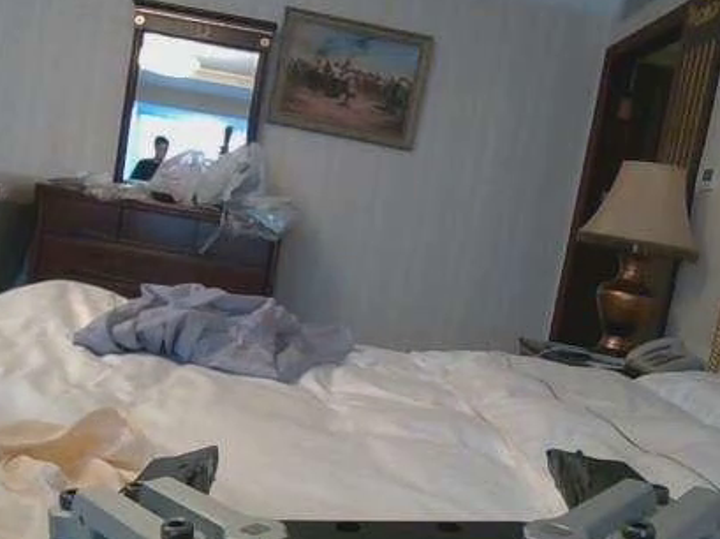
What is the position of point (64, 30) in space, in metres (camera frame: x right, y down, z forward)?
(-1.544, -1.244, 3.620)

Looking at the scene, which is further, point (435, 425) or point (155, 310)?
point (155, 310)

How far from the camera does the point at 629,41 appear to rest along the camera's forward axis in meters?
3.578

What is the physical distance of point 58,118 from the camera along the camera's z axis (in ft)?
11.966

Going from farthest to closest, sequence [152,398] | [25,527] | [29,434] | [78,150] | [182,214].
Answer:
[78,150] → [182,214] → [152,398] → [29,434] → [25,527]

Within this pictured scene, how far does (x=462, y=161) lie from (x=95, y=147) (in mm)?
1969

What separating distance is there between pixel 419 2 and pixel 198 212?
1661mm

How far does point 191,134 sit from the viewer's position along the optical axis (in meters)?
3.677

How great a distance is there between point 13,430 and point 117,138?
10.836 feet

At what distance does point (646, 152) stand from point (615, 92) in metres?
0.405

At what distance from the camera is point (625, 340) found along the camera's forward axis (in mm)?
2592

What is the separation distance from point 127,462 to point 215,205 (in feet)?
9.159

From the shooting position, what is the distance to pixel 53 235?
3214 mm

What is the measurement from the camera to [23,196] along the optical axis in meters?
3.160

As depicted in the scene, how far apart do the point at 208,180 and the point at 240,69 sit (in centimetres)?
70.9

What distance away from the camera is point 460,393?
1397 mm

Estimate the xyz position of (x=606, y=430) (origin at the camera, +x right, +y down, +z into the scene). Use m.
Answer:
(0.375, 0.246, 1.045)

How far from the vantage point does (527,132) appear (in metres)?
3.847

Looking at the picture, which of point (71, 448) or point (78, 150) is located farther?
point (78, 150)

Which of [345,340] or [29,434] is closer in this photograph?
[29,434]

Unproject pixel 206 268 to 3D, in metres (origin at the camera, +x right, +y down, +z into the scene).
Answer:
(-0.727, -0.002, 3.271)

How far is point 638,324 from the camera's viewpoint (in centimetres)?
258.1

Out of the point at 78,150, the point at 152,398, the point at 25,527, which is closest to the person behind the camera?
the point at 25,527
